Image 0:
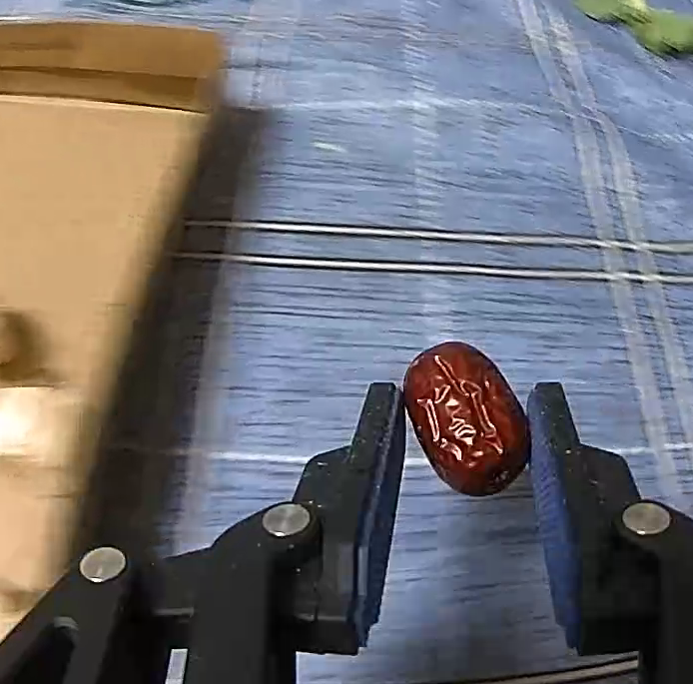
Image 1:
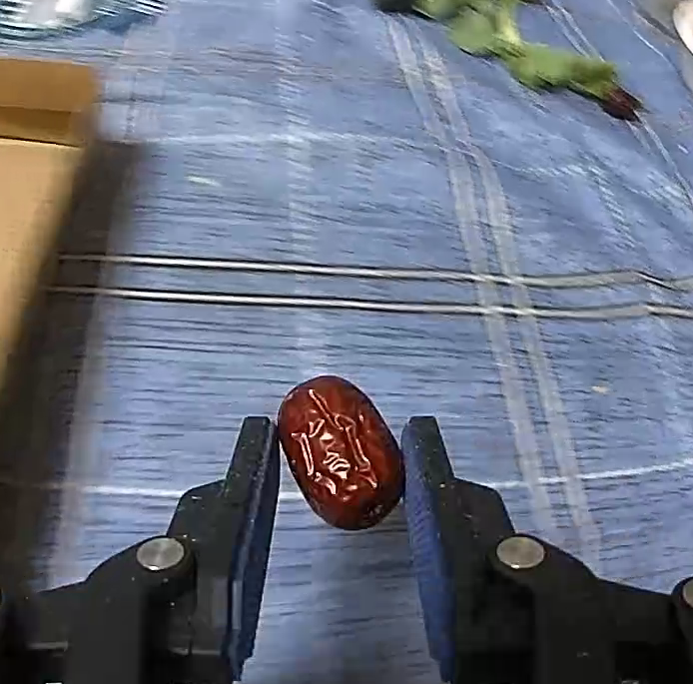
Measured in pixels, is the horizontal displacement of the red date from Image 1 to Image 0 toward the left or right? Right
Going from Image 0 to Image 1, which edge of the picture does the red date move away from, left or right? Right
